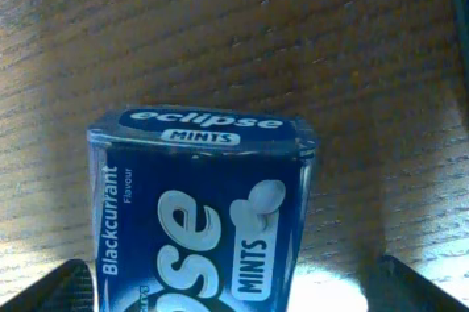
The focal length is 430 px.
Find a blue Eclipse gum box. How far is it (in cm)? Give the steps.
Pixel: (200, 170)
Endpoints: (95, 239), (301, 239)
Size in pixels = 301 - 95 = 206 px
True size ≈ 3.5 cm
Distance = focal length · true size / size in pixels = 430 · 3.5 / 206 = 7.3 cm
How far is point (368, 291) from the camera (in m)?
0.097
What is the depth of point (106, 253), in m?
0.074
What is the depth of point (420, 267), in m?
0.094
